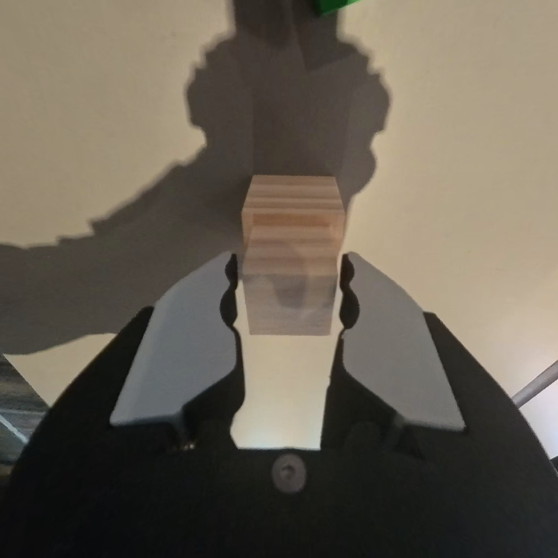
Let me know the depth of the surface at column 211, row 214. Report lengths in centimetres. Approximately 19.8 centimetres.
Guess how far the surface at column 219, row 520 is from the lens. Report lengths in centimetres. Approximately 4.4 centimetres.
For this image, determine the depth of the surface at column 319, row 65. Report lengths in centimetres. Approximately 14.1 centimetres.
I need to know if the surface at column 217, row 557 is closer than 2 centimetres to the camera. No.
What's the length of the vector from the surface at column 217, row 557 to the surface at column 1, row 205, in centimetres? Approximately 25.5 centimetres.
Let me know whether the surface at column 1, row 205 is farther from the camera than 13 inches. No.
